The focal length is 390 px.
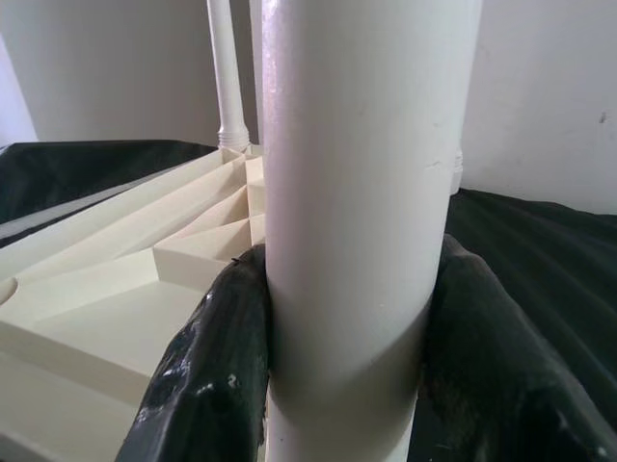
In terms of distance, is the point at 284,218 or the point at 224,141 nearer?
the point at 284,218

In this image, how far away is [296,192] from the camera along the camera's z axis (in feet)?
0.218

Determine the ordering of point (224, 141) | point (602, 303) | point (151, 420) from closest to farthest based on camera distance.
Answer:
point (151, 420), point (602, 303), point (224, 141)

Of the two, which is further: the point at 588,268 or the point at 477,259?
the point at 588,268

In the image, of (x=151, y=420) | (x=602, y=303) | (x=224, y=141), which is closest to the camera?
(x=151, y=420)

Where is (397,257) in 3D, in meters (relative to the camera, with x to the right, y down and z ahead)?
(0.015, 0.005, 0.065)

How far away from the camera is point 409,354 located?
73 millimetres

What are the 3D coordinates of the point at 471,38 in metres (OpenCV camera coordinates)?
(0.027, -0.030, 0.063)

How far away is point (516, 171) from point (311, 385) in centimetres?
51.3

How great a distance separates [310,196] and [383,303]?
22 mm

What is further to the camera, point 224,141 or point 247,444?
point 224,141

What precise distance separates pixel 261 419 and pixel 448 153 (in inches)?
2.16

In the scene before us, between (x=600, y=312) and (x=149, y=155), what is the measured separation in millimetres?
747

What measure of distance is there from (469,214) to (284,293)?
0.442m

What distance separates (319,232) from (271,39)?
1.32 inches

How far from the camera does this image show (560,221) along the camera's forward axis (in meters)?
0.450

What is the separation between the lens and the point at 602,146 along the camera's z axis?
1.463ft

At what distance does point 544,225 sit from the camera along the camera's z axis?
17.03 inches

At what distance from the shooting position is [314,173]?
0.207 ft

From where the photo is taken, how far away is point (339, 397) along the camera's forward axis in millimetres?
74

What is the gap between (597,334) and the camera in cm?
27.8

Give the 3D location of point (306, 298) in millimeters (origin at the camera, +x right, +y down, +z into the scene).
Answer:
(0, 13, 69)

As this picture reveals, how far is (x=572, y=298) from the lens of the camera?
315 mm
